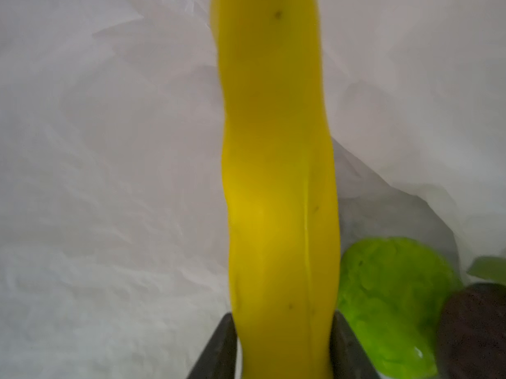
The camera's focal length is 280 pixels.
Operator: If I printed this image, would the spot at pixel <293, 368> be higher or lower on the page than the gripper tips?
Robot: In the image, the spot at pixel <293, 368> appears lower than the gripper tips.
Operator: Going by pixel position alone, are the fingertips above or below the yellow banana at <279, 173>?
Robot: In the picture, the fingertips are below the yellow banana at <279, 173>.
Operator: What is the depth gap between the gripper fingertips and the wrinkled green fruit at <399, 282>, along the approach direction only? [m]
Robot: It's 0.043 m.
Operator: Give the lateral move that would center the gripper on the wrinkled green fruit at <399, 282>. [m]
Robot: Just about 0.064 m right.
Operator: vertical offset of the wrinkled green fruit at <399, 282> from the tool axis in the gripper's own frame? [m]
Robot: Move 0.028 m down.
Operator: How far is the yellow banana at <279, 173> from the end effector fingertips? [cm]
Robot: It measures 5.6 cm.
